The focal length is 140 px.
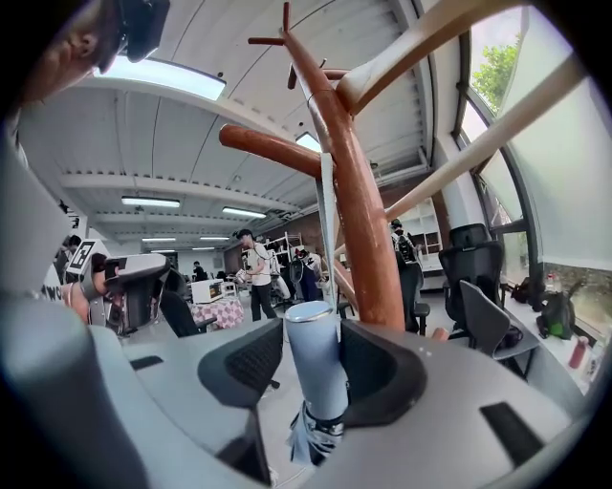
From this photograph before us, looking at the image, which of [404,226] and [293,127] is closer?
[293,127]

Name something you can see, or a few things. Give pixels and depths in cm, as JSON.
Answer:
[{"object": "coat stand", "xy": [360, 228], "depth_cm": 8.7}, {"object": "umbrella", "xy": [316, 368], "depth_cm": 8.9}]

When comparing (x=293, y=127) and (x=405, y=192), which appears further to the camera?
(x=405, y=192)

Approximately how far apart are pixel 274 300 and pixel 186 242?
454.1cm

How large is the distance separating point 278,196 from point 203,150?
230.5 cm

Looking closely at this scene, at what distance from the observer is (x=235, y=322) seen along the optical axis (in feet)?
5.476

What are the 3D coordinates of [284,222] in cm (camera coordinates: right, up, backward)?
(-85.1, 96.7, -518.1)

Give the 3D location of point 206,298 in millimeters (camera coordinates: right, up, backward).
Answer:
(-1291, -634, -1563)

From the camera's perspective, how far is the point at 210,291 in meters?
1.626

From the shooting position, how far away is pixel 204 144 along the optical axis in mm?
1595

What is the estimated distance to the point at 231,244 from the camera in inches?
241.29

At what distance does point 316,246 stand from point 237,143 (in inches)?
172.05

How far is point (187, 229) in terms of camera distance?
4653mm

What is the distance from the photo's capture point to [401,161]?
2.651 metres

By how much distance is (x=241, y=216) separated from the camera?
4749 mm

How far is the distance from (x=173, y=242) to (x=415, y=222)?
8043 mm

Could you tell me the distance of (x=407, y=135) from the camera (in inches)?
72.71

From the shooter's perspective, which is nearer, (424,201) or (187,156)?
(187,156)
